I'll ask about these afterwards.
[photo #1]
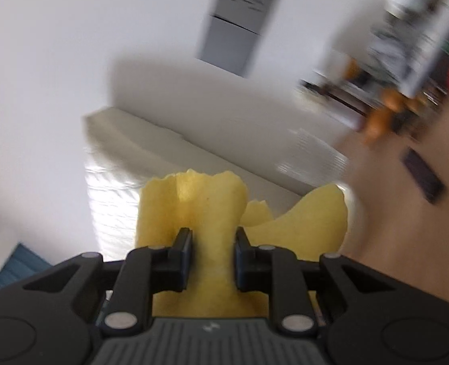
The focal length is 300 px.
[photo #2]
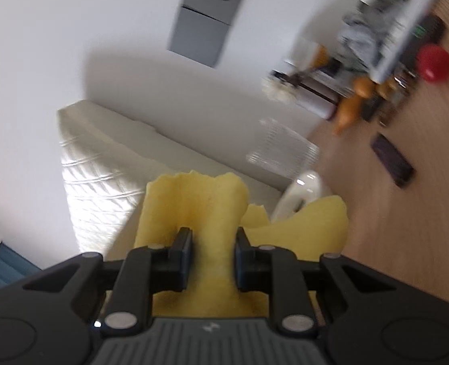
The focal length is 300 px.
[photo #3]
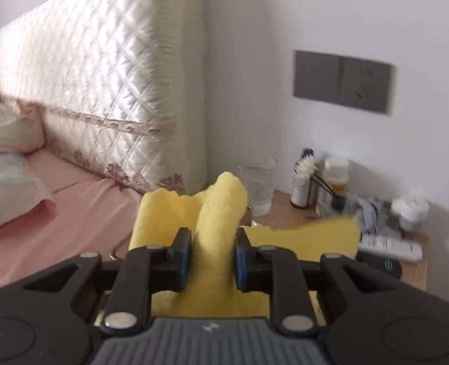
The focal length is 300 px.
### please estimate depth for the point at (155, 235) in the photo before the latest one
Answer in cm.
I'd say 12.1 cm.

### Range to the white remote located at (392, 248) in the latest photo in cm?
Around 43.1 cm.

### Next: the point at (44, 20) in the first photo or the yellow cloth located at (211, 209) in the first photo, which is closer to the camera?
The yellow cloth located at (211, 209) in the first photo, it seems.

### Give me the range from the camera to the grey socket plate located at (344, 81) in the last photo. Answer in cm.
The grey socket plate located at (344, 81) in the last photo sits about 46.9 cm away.

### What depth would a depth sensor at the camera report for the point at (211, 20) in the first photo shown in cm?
43.0 cm from the camera.

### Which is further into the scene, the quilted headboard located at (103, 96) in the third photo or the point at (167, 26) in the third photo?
It would be the quilted headboard located at (103, 96) in the third photo.

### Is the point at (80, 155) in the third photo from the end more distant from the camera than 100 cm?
no

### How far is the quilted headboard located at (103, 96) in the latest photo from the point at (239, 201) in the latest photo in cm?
Somewhere around 53.0 cm.

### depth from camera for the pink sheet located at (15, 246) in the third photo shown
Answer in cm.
About 41.9 cm.

